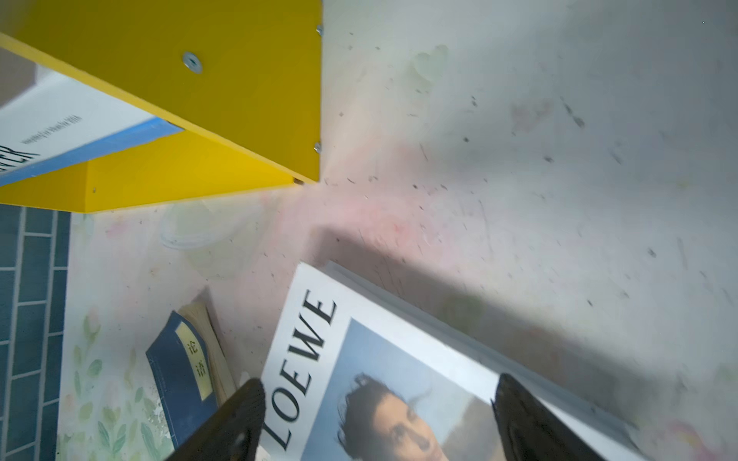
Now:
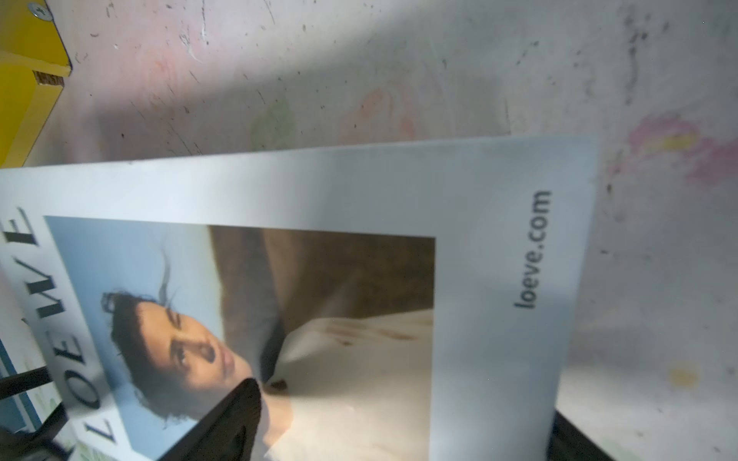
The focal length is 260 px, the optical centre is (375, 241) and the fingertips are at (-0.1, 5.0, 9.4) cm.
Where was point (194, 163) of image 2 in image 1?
[483, 370]
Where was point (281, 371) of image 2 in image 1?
out of view
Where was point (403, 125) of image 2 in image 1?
[552, 356]
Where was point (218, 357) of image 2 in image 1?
[430, 451]
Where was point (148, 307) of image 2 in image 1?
[395, 399]
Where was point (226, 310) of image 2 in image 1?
[455, 434]
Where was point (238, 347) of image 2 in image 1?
[450, 454]
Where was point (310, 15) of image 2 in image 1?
[516, 272]
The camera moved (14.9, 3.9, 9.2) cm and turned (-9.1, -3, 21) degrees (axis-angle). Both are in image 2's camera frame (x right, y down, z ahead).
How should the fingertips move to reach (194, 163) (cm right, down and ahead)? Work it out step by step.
Match in image 1: (483, 370)
Lens distortion: small
Corrected for the turn = (483, 370) rotated by (9.1, 3, -21) degrees = (524, 278)
Disparity in x = 524 - 194 = 330 px
Pixels from centre = 524 - 375 = 149 px
Depth = (focal length · move right - pixels from centre · move ahead) / disparity = (260 · 14.9 - 149 · 9.2) / 330 = (3874 - 1370.8) / 330 = 2503.2 / 330 = 7.6 cm
Right of the camera = (x - centre x) · depth / focal length = (194 - 375) · 7.6 / 260 = -5.3 cm
Down from the camera = (y - centre y) · depth / focal length = (163 - 241) · 7.6 / 260 = -2.3 cm
Offset = (right, down, depth) - fingertips = (-5.3, -2.3, 7.6) - (-0.1, 5.0, 9.4) = (-5.2, -7.3, -1.8) cm
Would the fingertips close on that exact spot? no
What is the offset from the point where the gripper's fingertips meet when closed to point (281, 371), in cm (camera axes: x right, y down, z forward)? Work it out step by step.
Match in image 1: out of view, so can't triangulate
Depth by eye ≈ 8.7 cm
Right of the camera ≈ -3.1 cm
Down from the camera ≈ 4.1 cm
Offset = (right, down, depth) - fingertips = (-3.1, 4.1, 8.7) - (-0.1, 5.0, 9.4) = (-3.0, -0.9, -0.7) cm
Would the fingertips close on that exact spot? maybe
